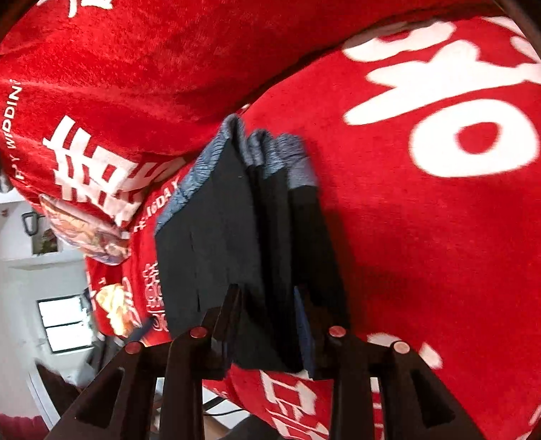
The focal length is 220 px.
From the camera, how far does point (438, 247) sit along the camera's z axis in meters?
0.114

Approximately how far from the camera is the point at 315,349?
0.222 feet

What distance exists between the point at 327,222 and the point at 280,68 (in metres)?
0.186

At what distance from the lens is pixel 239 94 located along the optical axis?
0.247 metres

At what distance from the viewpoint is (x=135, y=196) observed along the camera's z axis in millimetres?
473

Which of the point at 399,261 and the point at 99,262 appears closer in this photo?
the point at 399,261

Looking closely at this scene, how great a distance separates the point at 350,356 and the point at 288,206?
0.103 metres

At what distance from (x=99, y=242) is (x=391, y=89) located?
2.533 ft

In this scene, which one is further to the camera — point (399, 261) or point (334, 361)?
point (399, 261)

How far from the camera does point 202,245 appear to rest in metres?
0.193

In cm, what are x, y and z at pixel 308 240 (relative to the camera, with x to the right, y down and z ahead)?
(2.6, 1.4, 14.8)

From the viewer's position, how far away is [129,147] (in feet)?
0.927

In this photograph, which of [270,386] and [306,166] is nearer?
[306,166]

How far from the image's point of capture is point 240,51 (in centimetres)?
16.8

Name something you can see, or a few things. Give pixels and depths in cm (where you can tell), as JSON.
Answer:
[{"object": "blanket", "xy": [413, 242], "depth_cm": 12.8}, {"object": "pants", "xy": [213, 242]}, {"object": "grey waistband", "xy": [270, 153], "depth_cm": 16.4}]

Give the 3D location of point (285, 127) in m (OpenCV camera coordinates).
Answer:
(0.016, -0.100, 0.221)

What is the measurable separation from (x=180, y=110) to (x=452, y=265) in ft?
1.107

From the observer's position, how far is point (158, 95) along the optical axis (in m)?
0.215
